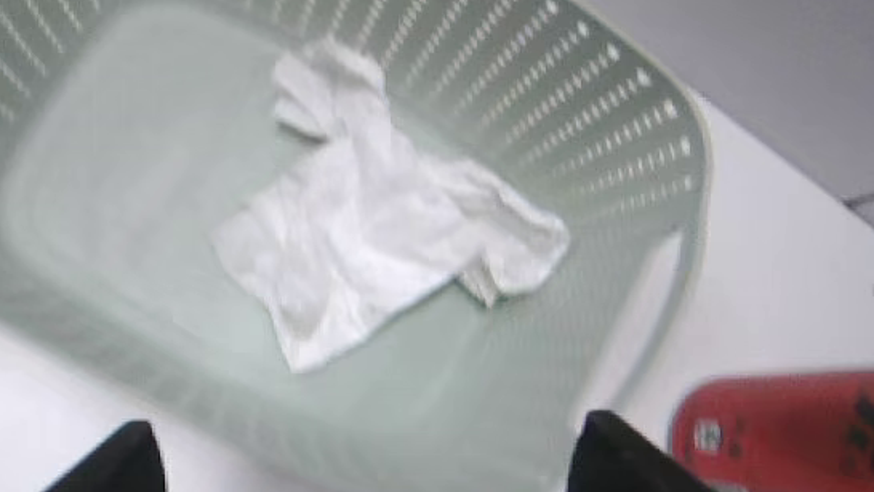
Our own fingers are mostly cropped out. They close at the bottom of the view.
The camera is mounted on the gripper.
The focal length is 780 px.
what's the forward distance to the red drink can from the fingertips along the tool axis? 9.8 centimeters.
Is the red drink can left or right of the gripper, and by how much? Right by 12.8 centimeters.
